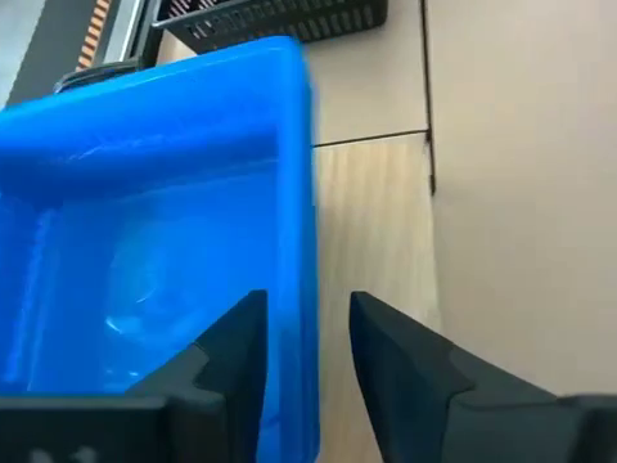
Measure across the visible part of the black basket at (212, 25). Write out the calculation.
Real size ≈ 16.3 cm
Opposite edges: (153, 27), (377, 27)
Apparent size = 377 - 153 = 224 px
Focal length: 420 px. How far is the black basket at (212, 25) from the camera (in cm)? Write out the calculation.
Depth = focal length * real size / apparent size = 420 * 16.3 / 224 = 30.6 cm
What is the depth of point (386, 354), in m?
0.080
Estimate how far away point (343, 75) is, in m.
0.291
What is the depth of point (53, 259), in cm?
21.4
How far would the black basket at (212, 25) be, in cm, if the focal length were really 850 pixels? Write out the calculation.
Depth = focal length * real size / apparent size = 850 * 16.3 / 224 = 61.9 cm
